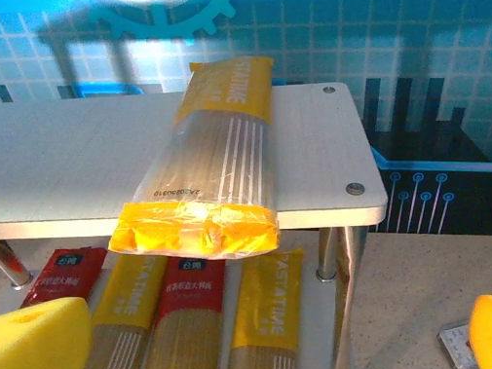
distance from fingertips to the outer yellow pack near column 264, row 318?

39.8cm

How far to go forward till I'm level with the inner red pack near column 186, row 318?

27.6cm

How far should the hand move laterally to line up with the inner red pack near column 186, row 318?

11.0cm left

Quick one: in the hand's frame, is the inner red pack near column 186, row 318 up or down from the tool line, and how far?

29.7cm down

